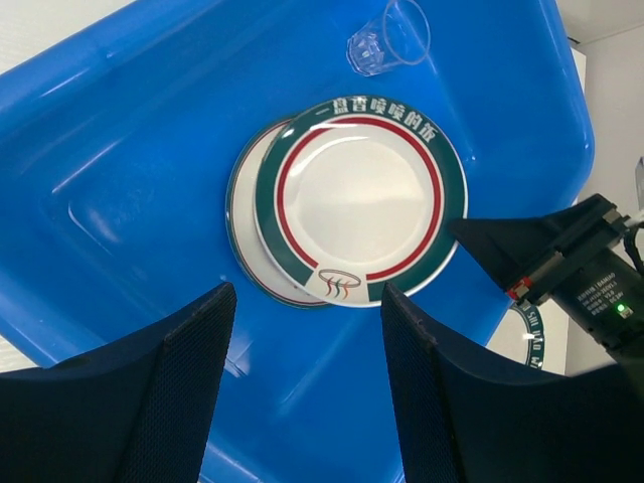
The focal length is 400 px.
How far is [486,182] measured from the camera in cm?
51.2

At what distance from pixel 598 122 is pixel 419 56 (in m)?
0.473

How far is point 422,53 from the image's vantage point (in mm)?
489

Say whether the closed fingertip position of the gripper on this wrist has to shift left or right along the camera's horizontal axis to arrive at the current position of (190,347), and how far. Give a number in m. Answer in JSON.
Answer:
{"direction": "left", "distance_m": 0.027}

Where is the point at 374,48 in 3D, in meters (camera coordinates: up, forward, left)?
(0.220, 0.440, -0.059)

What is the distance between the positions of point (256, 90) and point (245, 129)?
0.040 metres

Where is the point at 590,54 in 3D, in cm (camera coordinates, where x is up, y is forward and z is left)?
(36.3, 74.5, -51.1)

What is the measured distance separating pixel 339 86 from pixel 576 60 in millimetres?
560

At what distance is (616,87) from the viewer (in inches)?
28.07

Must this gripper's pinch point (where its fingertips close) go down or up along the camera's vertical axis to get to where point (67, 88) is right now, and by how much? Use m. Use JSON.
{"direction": "up", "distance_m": 0.090}

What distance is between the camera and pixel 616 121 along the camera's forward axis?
2.345 ft

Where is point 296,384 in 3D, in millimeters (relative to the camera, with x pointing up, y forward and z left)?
(-148, 419, 27)

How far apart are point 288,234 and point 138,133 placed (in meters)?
0.151

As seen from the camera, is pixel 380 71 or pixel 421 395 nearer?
pixel 421 395

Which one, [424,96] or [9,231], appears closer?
[9,231]

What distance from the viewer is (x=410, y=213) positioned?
391 mm

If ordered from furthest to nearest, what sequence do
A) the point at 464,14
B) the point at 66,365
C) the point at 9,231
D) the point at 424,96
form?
the point at 424,96 → the point at 464,14 → the point at 9,231 → the point at 66,365

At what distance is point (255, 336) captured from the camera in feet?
1.289

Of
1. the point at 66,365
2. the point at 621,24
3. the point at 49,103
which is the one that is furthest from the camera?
the point at 621,24

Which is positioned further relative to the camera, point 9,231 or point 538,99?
point 538,99

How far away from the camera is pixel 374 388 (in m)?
0.382

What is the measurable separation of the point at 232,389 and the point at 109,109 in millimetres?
262

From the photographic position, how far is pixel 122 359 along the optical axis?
77 mm

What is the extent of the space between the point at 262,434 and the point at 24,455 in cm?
33.3

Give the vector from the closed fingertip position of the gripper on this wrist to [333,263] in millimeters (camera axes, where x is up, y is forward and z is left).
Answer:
(-1, 229, -17)

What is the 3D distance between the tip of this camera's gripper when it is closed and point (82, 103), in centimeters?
15.8

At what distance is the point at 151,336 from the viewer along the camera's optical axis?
92 millimetres
